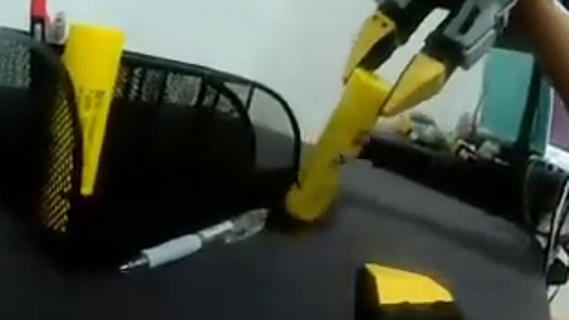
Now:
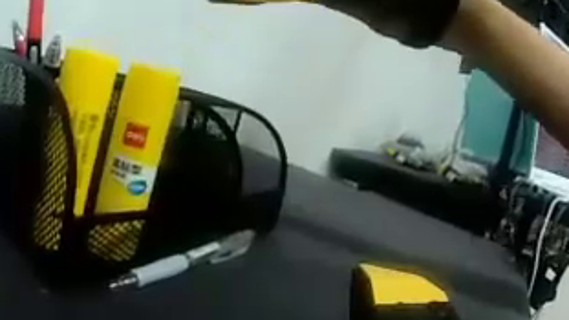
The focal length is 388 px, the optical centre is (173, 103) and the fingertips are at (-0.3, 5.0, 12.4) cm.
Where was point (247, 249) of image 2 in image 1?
[262, 228]
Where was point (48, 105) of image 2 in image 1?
[53, 83]
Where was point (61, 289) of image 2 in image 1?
[69, 271]
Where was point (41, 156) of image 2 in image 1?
[47, 136]
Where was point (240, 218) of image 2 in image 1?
[254, 196]
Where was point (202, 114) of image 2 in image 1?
[213, 90]
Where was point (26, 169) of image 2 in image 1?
[33, 151]
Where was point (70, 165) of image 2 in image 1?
[76, 143]
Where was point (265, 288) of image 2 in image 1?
[279, 268]
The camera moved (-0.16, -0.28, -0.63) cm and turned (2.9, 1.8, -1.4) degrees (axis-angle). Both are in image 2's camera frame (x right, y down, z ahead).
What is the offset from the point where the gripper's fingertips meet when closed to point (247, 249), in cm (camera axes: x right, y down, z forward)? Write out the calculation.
In image 1: (262, 228)
Lens distortion: small
With the camera's turn undone = (262, 228) rotated by (-2.9, -1.8, 1.4) degrees = (247, 251)
Shift in y = 251 - 249 = 2 px, too small to triangulate
Depth ≈ 26.9 cm
Right of the camera ≈ 5.5 cm
Down from the camera ≈ 10.8 cm
Offset = (right, down, depth) - fingertips = (5.5, 10.8, 26.9) - (-0.3, 5.0, 12.4) = (5.8, 5.8, 14.5) cm
Between the fingers? no
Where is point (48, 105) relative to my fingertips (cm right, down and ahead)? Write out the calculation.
In image 1: (53, 83)
Lens distortion: small
With the camera's turn undone = (53, 83) rotated by (-2.9, -1.8, 1.4) degrees = (40, 99)
Shift in x = 40 - 48 = -8 px, too small to triangulate
Depth ≈ 18.8 cm
Right of the camera ≈ -6.3 cm
Down from the camera ≈ 0.1 cm
Offset = (right, down, depth) - fingertips = (-6.3, 0.1, 18.8) - (-0.3, 5.0, 12.4) = (-6.0, -4.9, 6.4) cm
Between the fingers? no
